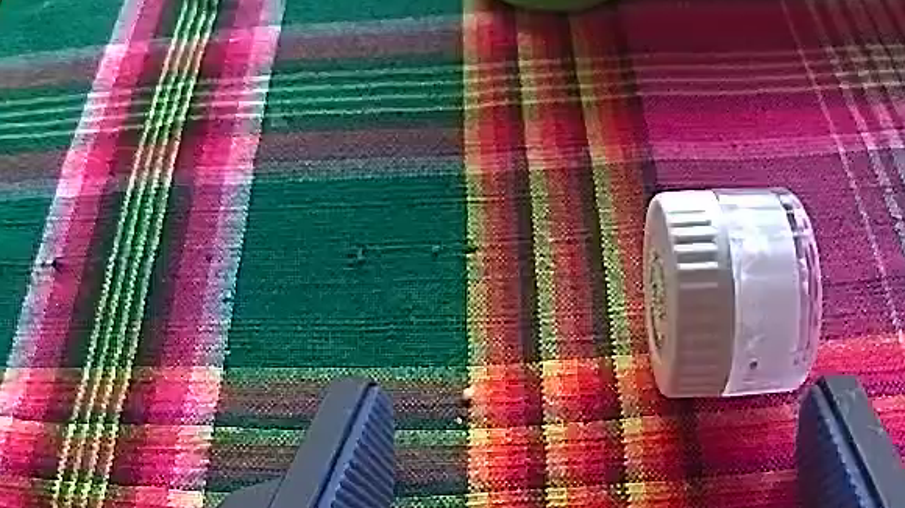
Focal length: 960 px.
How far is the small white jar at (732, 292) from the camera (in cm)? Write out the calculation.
True span ≈ 2.6 cm
Opposite edges: (732, 189), (732, 398)
Span in pixels = 398 − 189 = 209 px
Depth = focal length × true span ÷ span in pixels = 960 × 2.6 ÷ 209 = 11.9 cm
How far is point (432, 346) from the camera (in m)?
0.14
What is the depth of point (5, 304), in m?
0.14
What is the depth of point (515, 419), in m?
0.13
